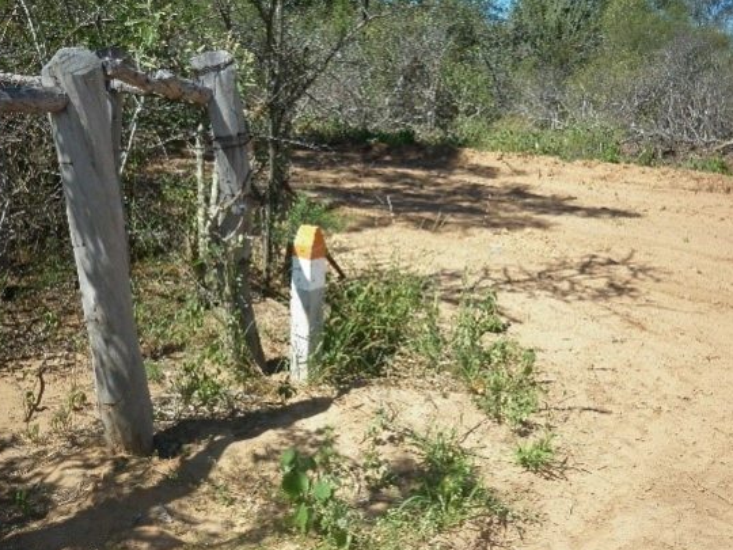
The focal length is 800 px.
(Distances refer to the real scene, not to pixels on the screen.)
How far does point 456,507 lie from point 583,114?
37.4 ft

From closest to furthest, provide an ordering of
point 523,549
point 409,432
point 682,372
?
point 523,549 → point 409,432 → point 682,372

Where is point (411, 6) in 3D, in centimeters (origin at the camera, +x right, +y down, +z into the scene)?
(62, -364, 1071)

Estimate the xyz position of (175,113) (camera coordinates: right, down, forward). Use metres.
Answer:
(-1.38, -1.17, 5.79)

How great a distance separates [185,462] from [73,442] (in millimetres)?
565

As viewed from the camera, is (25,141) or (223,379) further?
(25,141)

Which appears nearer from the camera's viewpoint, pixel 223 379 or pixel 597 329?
pixel 223 379

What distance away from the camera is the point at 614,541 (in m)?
3.39

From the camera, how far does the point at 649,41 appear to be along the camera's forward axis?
1700cm

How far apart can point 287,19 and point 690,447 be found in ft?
13.0

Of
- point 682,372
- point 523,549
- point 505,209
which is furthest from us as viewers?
point 505,209

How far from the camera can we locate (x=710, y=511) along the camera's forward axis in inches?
142

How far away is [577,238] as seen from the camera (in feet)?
24.8

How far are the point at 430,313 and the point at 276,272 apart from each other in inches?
53.7

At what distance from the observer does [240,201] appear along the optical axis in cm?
436

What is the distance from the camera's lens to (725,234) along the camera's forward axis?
7.93 metres

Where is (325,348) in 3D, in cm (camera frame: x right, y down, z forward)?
(-23, 42, 453)

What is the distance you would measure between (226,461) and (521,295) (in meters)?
2.97

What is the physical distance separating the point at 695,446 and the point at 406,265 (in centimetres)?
272

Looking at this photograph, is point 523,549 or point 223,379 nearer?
point 523,549

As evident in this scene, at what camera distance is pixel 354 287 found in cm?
512

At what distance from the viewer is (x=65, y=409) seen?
13.4ft

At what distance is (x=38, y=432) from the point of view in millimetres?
3882
